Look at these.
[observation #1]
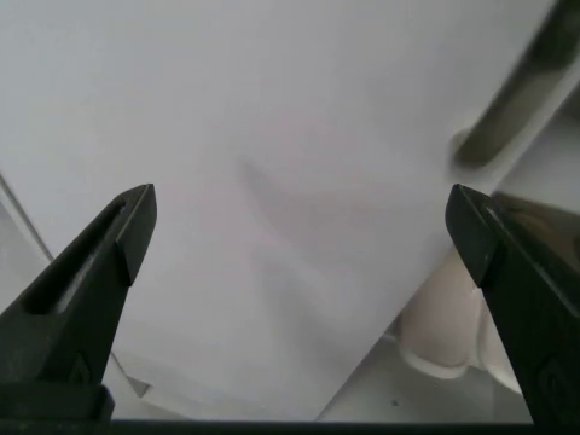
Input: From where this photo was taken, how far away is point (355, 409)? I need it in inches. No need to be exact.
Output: 19
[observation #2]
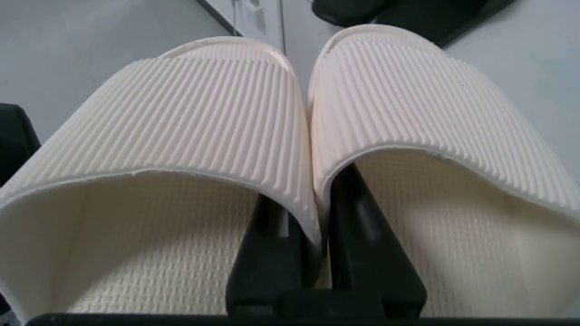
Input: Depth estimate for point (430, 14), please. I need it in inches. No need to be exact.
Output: 15
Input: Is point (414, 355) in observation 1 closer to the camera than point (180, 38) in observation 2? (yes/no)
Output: yes
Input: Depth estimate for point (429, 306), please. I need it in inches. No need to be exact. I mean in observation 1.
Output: 15
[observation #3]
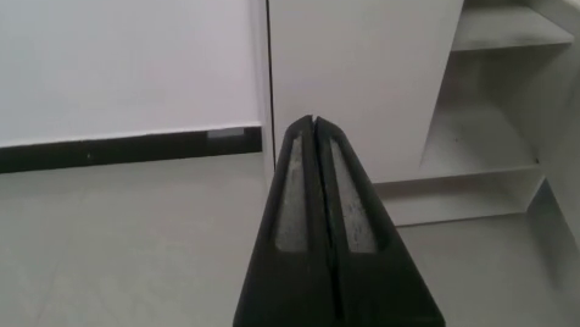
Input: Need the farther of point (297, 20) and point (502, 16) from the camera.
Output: point (502, 16)
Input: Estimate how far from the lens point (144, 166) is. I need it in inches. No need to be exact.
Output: 31
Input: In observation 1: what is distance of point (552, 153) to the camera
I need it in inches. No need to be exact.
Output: 10
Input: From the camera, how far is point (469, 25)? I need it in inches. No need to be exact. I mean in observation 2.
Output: 14
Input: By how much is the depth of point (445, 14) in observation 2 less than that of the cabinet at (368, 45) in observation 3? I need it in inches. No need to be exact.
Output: 3
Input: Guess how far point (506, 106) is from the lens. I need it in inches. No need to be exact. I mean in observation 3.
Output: 27
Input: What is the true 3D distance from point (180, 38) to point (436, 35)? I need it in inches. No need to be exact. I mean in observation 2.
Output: 52
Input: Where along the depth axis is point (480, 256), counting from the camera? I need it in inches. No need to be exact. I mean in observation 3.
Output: 26
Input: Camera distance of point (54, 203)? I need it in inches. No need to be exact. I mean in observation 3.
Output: 28
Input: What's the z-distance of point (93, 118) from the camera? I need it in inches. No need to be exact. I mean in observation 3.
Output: 28
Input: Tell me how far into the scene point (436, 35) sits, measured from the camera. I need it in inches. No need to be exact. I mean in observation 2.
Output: 14
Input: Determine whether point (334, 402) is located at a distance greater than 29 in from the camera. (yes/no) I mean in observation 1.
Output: no
